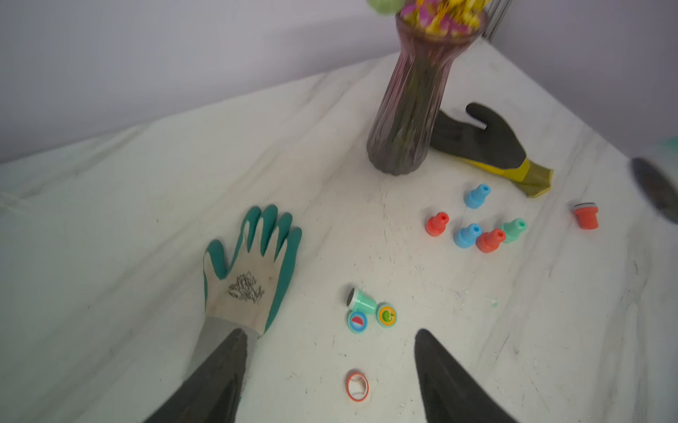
the black glove @ (481, 138) or the marble table @ (110, 220) nearer to camera
I'd say the marble table.
the depth at the teal glove @ (253, 271)?
Approximately 32.6 cm.
Find the depth of the vase @ (407, 121).
Looks like 33.2 cm.
Kindly provide the distance between the black glove @ (481, 138) and the vase @ (407, 121).
Around 19.7 cm, point to point.
